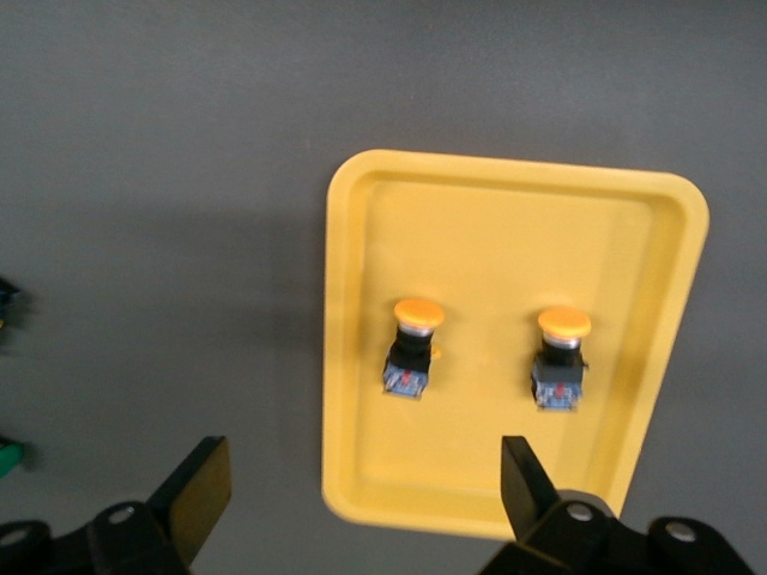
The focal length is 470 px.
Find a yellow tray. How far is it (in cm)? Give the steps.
Location: (501, 240)
Edges: (324, 334), (666, 362)
Size in the image = sqrt((666 - 324)^2 + (362 - 334)^2) = 343 px
Physical size ≈ 26.6 cm
Depth = focal length * physical size / size in the image = 470 * 26.6 / 343 = 36.4 cm
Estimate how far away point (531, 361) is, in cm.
39.4
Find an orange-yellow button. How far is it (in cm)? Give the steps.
Location: (563, 322)
Edges: (538, 322), (590, 322)
Size in the image = 590 - 538 = 52 px
Physical size ≈ 3.8 cm
Depth = focal length * physical size / size in the image = 470 * 3.8 / 52 = 34.3 cm
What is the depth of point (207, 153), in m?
0.360
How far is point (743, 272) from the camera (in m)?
0.356
